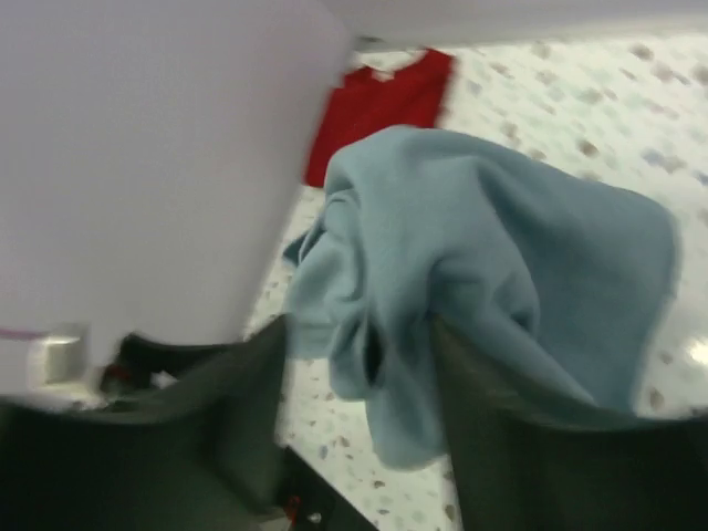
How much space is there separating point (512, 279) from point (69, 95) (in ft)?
2.205

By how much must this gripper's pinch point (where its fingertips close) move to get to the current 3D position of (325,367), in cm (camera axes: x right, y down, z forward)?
(-5.8, 13.5, 55.0)

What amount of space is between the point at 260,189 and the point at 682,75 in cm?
65.5

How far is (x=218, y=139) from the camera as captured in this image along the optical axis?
74.7cm

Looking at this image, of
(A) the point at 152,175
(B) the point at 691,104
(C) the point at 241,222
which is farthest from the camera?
(C) the point at 241,222

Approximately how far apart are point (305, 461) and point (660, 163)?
24.51 inches

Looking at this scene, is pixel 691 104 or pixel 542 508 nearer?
pixel 542 508

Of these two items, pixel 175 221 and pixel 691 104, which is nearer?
pixel 691 104

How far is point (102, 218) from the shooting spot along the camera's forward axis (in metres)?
0.654

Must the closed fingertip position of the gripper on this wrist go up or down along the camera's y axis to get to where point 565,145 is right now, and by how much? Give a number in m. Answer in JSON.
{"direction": "up", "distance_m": 0.179}

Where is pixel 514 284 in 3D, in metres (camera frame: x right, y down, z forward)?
(0.053, 0.004, 0.152)

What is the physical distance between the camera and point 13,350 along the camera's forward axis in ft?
2.018

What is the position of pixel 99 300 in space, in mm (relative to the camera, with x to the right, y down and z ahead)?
(-417, 44, 682)

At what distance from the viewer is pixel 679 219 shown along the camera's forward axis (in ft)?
1.478

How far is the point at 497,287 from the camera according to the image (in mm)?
145

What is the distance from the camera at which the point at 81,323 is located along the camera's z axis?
671mm

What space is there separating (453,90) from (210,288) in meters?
0.547

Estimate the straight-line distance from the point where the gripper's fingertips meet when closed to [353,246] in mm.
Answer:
29

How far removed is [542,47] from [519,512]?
0.679m

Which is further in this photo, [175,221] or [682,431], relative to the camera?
[175,221]

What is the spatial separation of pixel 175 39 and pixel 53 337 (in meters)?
0.513

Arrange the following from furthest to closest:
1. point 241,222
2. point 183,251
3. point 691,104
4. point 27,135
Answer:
1. point 241,222
2. point 183,251
3. point 27,135
4. point 691,104

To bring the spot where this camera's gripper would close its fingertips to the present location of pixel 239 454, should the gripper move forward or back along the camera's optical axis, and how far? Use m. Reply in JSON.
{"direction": "back", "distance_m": 0.057}

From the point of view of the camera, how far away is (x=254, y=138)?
79.3 cm

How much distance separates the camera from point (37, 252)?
607mm

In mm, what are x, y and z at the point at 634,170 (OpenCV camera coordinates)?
(309, -115, 489)

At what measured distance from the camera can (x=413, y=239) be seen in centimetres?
14.2
